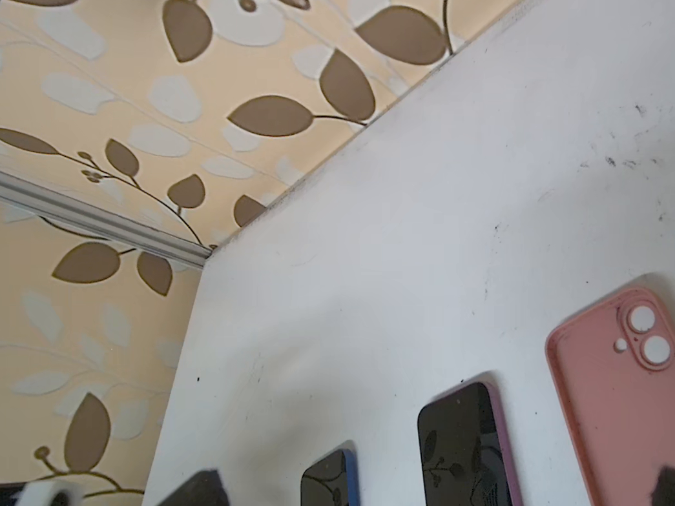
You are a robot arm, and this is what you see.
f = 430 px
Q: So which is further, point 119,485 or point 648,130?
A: Looking at point 119,485 and point 648,130, the one further back is point 119,485.
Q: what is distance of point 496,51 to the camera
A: From where the picture was taken, point 496,51 is about 40.4 cm away.
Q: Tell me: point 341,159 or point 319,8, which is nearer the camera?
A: In this photo, of point 341,159 and point 319,8, the one closer to the camera is point 319,8.
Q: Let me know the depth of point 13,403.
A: The camera is separated from point 13,403 by 77.6 cm.
